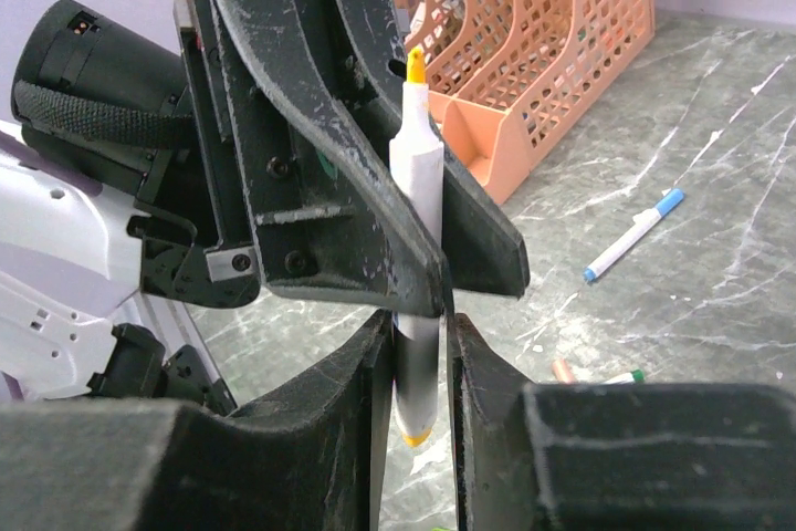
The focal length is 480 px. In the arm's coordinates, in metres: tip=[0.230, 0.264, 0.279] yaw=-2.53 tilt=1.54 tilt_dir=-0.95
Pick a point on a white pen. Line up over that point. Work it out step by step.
White pen: at (417, 148)
Spot straight below the gripper: (422, 323)
Offset right in the image: about 0.023 m
Offset up in the image: about 0.008 m
Image right, in the arm's axes = (cos(yaw), sin(yaw)) = (cos(-2.53), sin(-2.53)) = (-0.819, -0.574)
Image up, in the arm's axes = (-sin(yaw), cos(yaw)) = (0.574, -0.819)
Move = offset right * image right + offset up * image up = 0.023 * (-0.819, -0.574) + 0.008 * (0.574, -0.819) = (-0.014, -0.020) m
Goal = tip + move = (0.230, 0.264) + (-0.014, -0.020) = (0.216, 0.244) m
Length of the move = sqrt((-0.014)^2 + (-0.020)^2) = 0.024 m
Lined up to begin with (within 0.02 m)? 0.024 >= 0.02, so no
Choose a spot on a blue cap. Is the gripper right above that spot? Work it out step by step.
Blue cap: at (674, 196)
Spot straight below the gripper: (422, 323)
Offset right in the image: about 0.140 m
Offset up in the image: about 0.250 m
Image right, in the arm's axes = (cos(yaw), sin(yaw)) = (cos(-2.53), sin(-2.53)) = (-0.819, -0.574)
Image up, in the arm's axes = (-sin(yaw), cos(yaw)) = (0.574, -0.819)
Move = offset right * image right + offset up * image up = 0.140 * (-0.819, -0.574) + 0.250 * (0.574, -0.819) = (0.029, -0.285) m
Goal = tip + move = (0.230, 0.264) + (0.029, -0.285) = (0.259, -0.021) m
Length of the move = sqrt(0.029^2 + (-0.285)^2) = 0.286 m
Lined up (within 0.02 m)? 0.286 >= 0.02, so no
